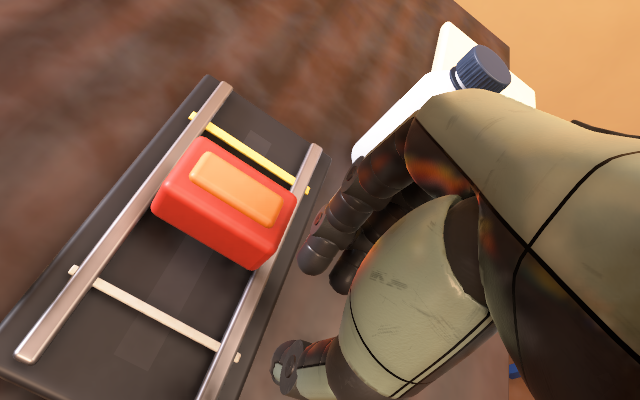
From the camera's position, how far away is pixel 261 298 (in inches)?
8.56

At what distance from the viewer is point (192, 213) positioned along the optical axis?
188 millimetres

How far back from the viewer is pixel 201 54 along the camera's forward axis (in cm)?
29.5

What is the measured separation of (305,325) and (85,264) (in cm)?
10.8

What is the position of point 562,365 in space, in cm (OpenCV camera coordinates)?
(3.2, 2.2, 6.2)

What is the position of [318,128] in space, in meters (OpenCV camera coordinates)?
(-0.001, -0.048, 0.319)

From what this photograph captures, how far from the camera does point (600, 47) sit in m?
0.920

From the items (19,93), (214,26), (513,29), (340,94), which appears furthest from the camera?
(513,29)

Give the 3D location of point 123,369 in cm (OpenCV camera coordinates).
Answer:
(-7.2, 6.2, 17.3)

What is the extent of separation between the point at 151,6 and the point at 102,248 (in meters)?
0.177

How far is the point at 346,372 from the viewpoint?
110mm

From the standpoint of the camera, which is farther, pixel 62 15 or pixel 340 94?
pixel 340 94

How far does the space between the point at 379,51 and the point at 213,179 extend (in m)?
0.270

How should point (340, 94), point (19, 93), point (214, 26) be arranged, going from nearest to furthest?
1. point (19, 93)
2. point (214, 26)
3. point (340, 94)

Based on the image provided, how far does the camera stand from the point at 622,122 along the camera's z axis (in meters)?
1.015

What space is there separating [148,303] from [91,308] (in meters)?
0.021

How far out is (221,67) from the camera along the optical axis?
29.9 cm

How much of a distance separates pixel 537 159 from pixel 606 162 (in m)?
0.011

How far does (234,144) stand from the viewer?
24.9 cm

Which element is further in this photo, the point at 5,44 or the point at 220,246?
the point at 5,44

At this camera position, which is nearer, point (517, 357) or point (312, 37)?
point (517, 357)

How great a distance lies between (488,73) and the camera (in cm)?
24.5

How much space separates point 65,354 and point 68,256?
0.122ft
